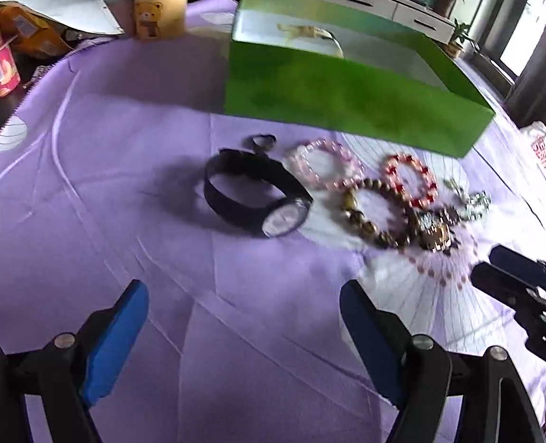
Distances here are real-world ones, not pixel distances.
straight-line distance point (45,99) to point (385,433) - 40.4 centimetres
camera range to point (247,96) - 22.7 centimetres
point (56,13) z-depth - 20.9 centimetres
